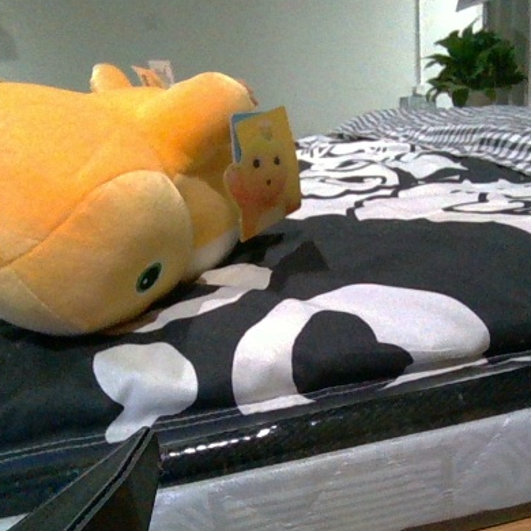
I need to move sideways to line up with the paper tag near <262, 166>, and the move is five centimetres left.
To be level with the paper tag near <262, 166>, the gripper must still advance twenty-six centimetres.
